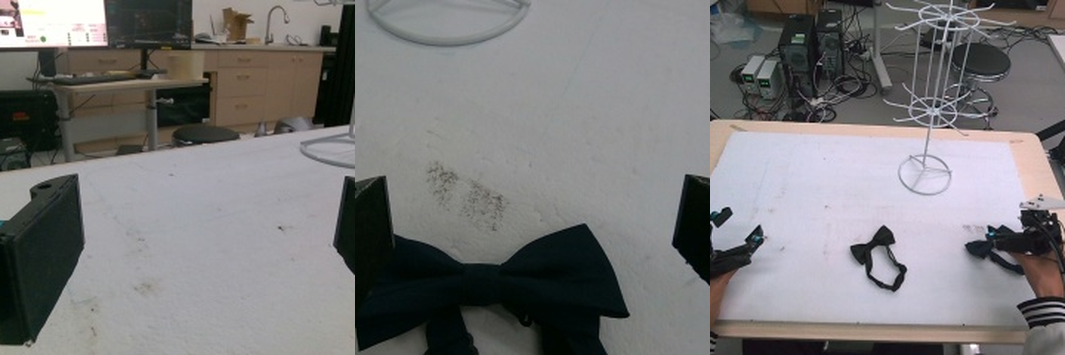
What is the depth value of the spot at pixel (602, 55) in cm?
24.2 centimetres
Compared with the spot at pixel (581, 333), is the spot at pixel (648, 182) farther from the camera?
yes
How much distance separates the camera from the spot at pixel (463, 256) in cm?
15.9 centimetres
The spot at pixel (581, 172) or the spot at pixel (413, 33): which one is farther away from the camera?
the spot at pixel (413, 33)
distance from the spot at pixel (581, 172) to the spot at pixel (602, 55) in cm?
10.3 centimetres
